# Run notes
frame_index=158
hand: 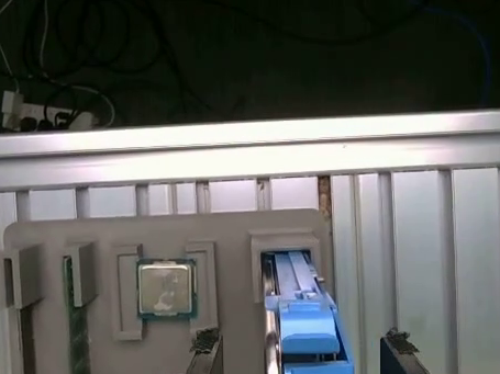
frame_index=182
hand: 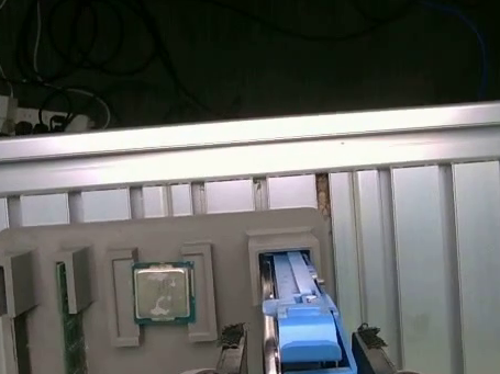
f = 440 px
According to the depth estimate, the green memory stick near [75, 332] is 262 mm from the camera.
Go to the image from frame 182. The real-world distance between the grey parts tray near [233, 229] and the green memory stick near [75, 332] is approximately 112 mm.
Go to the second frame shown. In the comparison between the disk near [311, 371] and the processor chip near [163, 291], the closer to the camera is the disk.
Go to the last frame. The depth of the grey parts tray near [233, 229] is 269 mm.
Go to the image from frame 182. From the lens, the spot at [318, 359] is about 119 mm away.
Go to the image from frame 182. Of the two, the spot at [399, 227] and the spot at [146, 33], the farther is the spot at [146, 33].
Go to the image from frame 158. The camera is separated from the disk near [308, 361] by 128 mm.
